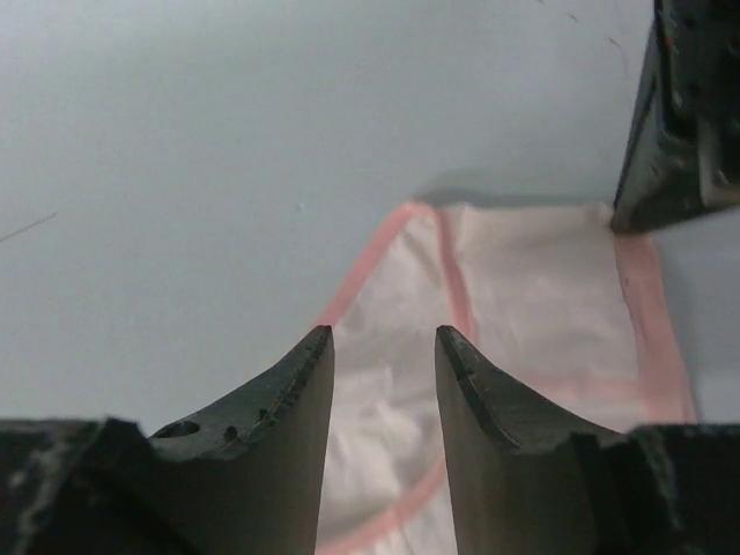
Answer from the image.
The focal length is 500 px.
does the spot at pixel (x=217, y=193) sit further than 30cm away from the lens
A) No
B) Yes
A
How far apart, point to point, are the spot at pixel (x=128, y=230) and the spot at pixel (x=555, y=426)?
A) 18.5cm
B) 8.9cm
A
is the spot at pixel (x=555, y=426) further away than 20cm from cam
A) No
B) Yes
A
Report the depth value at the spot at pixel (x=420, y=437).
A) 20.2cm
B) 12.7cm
A
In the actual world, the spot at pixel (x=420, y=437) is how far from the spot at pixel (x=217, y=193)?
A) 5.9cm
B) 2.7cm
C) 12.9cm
C
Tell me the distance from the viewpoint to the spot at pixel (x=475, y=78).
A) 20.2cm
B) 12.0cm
A
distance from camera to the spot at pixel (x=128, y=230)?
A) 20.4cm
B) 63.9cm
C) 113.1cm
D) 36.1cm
A
